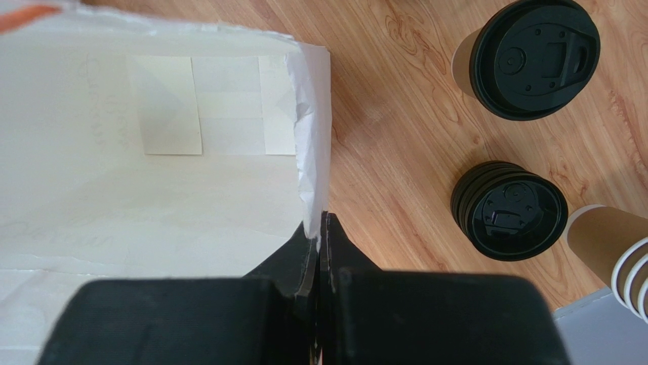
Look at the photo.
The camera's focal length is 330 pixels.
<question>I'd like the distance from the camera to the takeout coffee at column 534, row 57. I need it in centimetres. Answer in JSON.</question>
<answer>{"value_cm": 23.3}</answer>
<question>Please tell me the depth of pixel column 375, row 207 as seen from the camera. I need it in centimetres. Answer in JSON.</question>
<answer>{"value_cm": 38.5}</answer>
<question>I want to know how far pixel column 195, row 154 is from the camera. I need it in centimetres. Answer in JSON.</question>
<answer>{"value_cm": 36.2}</answer>
